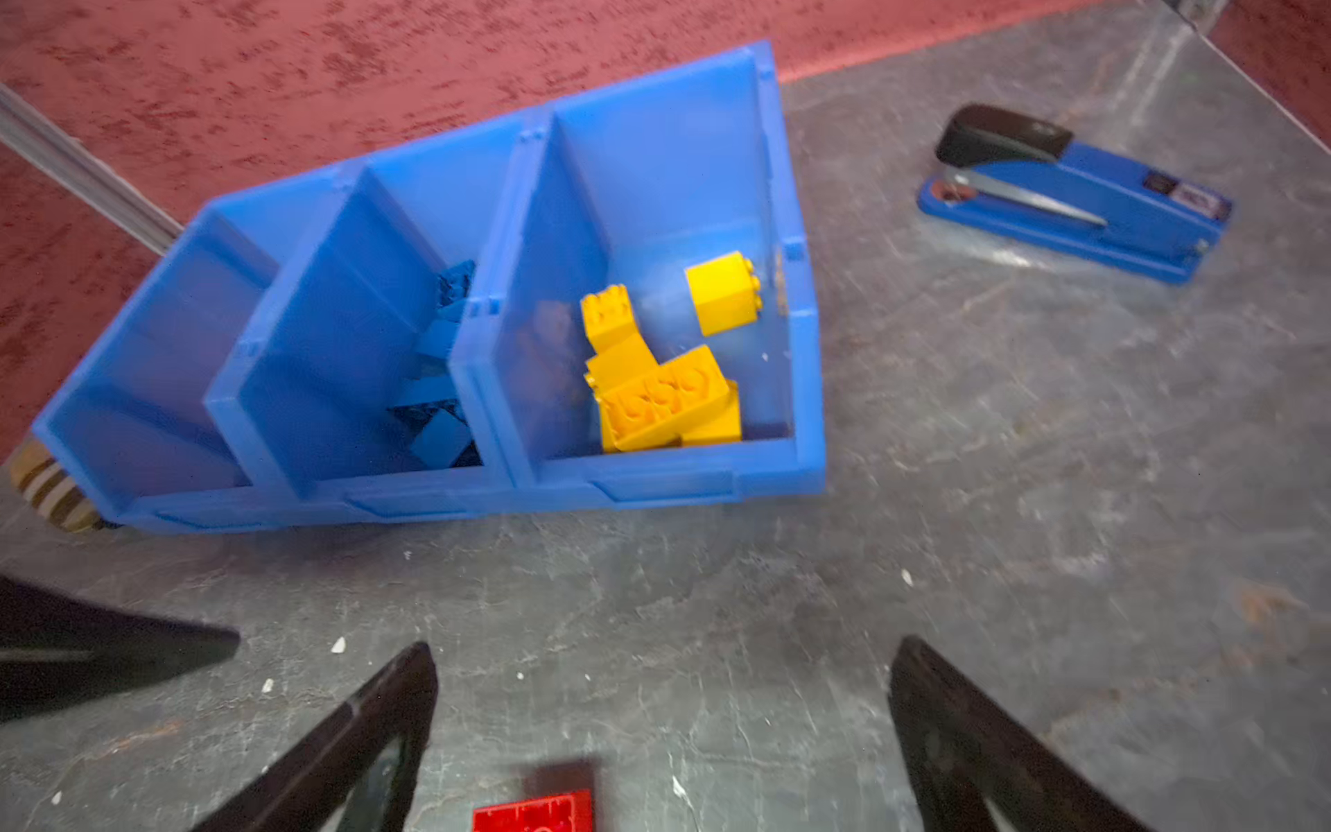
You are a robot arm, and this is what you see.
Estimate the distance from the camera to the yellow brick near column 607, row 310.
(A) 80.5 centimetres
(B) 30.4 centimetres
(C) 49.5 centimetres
B
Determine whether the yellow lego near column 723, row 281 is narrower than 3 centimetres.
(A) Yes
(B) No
B
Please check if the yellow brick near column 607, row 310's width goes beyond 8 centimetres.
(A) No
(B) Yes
A
